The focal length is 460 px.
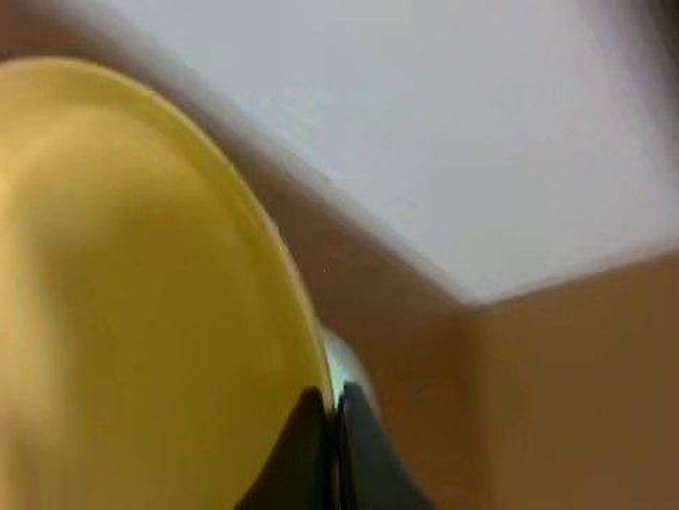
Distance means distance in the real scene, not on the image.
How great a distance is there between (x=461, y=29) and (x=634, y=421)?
1.717 ft

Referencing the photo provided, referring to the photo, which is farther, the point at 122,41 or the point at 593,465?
the point at 593,465

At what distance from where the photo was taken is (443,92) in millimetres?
487

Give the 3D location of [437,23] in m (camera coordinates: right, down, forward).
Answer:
(0.091, -0.215, 0.428)

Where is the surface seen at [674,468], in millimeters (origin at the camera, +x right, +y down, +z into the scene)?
(390, 249, 550)

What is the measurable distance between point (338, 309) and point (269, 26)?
0.33 m

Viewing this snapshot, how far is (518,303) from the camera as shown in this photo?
0.79m

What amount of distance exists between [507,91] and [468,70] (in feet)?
0.17

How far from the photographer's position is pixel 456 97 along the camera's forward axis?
19.31 inches

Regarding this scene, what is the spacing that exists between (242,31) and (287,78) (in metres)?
0.06

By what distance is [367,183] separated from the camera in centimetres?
59.6

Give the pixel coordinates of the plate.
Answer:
(84,284)

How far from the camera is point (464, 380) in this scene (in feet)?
2.49

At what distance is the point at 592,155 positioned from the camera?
1.814 feet

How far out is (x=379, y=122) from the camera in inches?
20.40

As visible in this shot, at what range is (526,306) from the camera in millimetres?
776

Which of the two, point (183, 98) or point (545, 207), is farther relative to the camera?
point (545, 207)

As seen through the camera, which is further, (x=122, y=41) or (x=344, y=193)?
(x=344, y=193)
